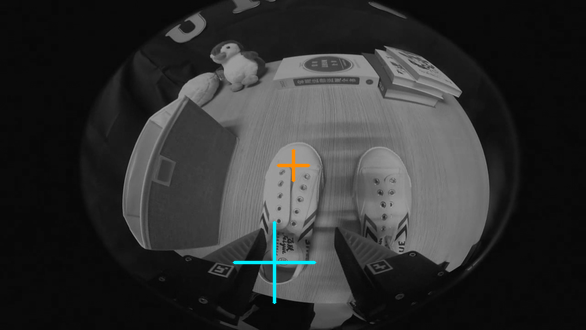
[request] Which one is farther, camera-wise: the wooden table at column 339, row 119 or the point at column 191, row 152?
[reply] wooden table at column 339, row 119
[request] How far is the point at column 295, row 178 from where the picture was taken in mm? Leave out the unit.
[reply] 198
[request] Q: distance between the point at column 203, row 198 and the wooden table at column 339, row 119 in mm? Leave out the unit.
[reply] 299
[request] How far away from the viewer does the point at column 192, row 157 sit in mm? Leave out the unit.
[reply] 192
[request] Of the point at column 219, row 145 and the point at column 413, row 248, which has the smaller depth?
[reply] point at column 413, row 248
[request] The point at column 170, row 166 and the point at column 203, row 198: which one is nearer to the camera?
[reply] point at column 170, row 166
